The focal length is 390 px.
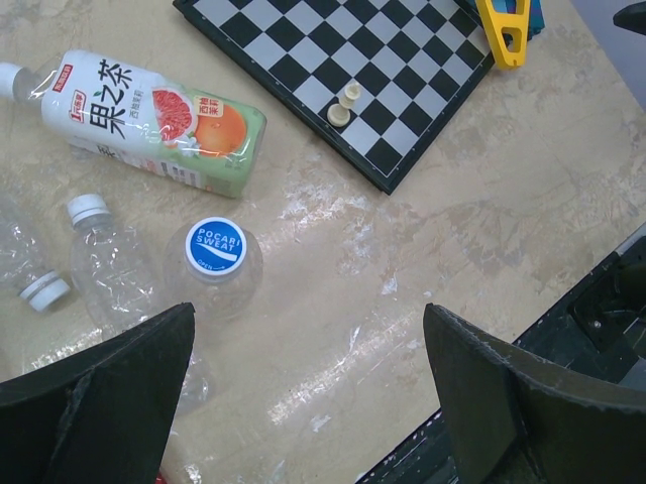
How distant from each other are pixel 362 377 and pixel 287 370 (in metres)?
0.08

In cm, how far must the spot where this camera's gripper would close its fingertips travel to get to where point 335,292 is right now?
27.7

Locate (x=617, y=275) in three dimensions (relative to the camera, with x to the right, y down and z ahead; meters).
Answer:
(0.384, 0.041, 0.520)

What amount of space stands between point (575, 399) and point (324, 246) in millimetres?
373

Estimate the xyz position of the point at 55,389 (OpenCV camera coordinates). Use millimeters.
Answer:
(-51, 27, 72)

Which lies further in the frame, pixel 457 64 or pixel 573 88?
pixel 573 88

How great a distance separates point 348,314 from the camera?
422 mm

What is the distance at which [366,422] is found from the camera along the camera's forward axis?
0.40m

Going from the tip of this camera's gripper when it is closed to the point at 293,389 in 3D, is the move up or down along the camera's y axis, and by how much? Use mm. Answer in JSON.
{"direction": "down", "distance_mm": 119}

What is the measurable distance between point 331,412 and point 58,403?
35.5 centimetres

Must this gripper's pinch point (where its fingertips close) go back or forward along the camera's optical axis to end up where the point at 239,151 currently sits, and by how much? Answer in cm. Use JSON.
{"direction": "forward", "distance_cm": 19.6}

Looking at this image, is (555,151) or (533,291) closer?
(533,291)

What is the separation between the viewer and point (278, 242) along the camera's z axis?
417mm

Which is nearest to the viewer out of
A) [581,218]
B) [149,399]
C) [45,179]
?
[149,399]

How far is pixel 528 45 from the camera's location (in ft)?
1.95

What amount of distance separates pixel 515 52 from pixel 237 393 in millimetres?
548

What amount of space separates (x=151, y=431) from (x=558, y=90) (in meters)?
0.69

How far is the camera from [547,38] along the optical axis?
609 mm

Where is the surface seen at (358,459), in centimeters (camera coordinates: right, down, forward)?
(2.9, 21.5, 39.2)

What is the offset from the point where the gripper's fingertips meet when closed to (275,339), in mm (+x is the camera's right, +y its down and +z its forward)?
(-46, 70, 247)

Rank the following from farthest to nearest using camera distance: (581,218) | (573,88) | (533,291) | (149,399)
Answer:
(573,88) → (581,218) → (533,291) → (149,399)

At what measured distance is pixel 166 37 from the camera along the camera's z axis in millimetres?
431

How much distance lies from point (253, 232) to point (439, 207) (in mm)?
229

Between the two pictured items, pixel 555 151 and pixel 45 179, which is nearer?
pixel 45 179

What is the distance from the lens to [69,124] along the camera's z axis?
0.32 metres

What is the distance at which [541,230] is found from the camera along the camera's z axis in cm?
52.2

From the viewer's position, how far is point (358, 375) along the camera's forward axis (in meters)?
0.41
